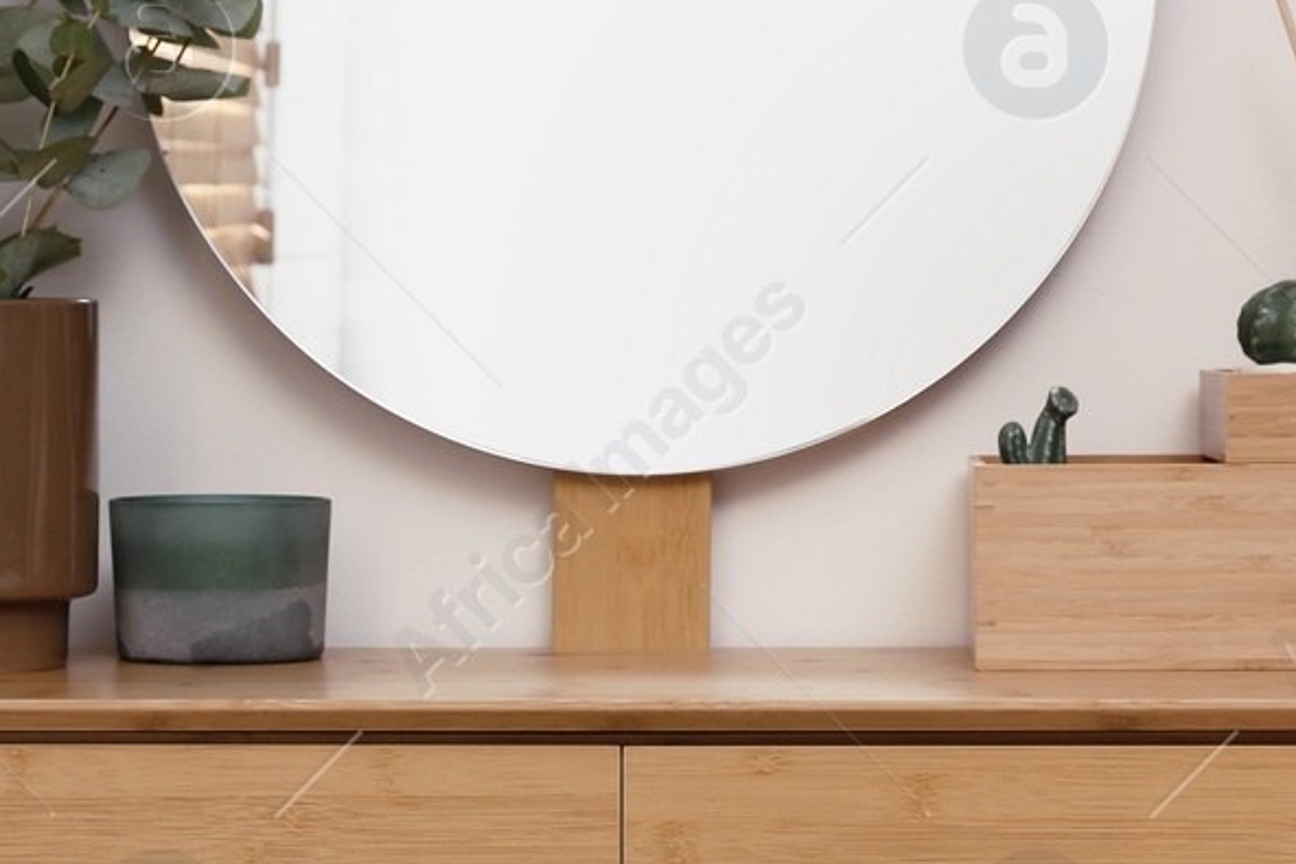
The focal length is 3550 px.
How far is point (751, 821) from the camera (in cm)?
168.5
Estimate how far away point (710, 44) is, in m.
1.978
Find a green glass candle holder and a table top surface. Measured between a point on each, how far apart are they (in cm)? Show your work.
Green glass candle holder: at (220, 578), depth ≈ 181.6 cm
Table top surface: at (609, 692), depth ≈ 171.2 cm
Difference in the image plane ≈ 20.6 cm
Depth difference = 181.6 − 171.2 = 10.4 cm
Total distance = √(difference in the image plane² + depth difference²) = √(20.6² + 10.4²) = 23.1 cm
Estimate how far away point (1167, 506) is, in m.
1.795
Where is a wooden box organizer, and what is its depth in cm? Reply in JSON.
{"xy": [1246, 534], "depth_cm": 179.3}
